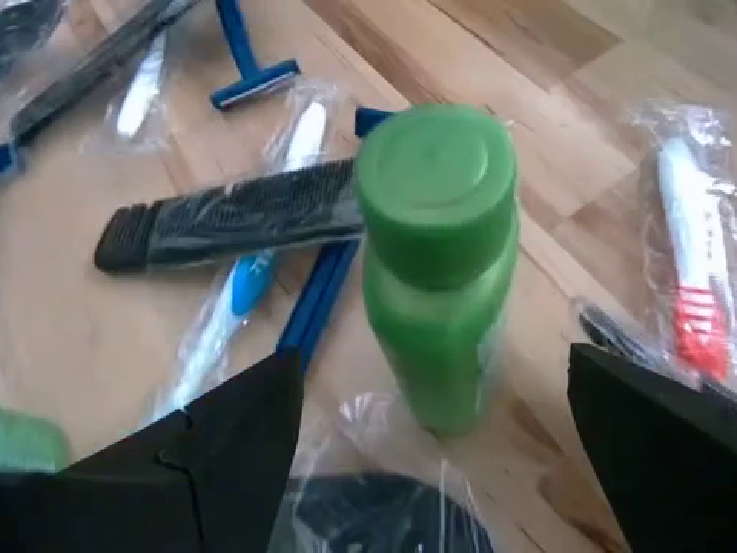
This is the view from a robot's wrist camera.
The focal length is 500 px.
The lateral offset of the green bottle near 436,162 from the gripper fingertips is 5 mm to the left.
My fingers reach the blue razor near 261,79 once I move 70 mm to the left, 61 mm up and 135 mm forward.
